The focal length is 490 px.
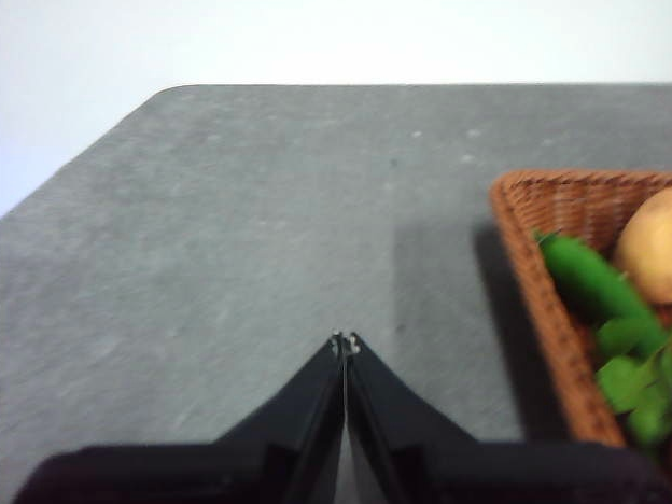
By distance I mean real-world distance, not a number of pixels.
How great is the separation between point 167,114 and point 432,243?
430 millimetres

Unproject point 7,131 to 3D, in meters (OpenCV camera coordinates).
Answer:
(-0.515, -0.188, 0.777)

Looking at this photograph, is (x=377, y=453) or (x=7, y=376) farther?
(x=7, y=376)

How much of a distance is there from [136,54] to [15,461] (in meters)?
0.62

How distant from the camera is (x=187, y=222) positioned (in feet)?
1.36

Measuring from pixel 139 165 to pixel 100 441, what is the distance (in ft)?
1.09

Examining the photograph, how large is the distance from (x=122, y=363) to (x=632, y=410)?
0.877ft

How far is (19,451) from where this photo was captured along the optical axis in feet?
0.79

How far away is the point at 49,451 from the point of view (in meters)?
0.24

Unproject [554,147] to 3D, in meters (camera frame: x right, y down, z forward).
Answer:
(0.236, -0.114, 0.527)

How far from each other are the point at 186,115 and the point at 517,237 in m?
0.50

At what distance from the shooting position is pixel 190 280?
1.149 feet

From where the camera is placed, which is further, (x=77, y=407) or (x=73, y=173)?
(x=73, y=173)

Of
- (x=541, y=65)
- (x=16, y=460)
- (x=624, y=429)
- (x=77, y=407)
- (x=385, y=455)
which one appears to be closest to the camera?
(x=385, y=455)

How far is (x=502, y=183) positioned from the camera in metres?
0.33

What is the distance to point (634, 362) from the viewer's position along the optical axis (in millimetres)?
239

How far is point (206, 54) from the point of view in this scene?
71.0 centimetres

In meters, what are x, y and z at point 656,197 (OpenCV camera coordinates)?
(0.196, -0.033, 0.297)

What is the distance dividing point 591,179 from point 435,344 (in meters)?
0.16

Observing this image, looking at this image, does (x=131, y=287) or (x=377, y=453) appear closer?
(x=377, y=453)

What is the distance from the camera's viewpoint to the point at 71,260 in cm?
37.4

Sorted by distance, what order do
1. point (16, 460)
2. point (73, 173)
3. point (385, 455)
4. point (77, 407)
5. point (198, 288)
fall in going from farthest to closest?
point (73, 173) → point (198, 288) → point (77, 407) → point (16, 460) → point (385, 455)

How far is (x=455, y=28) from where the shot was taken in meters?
0.68
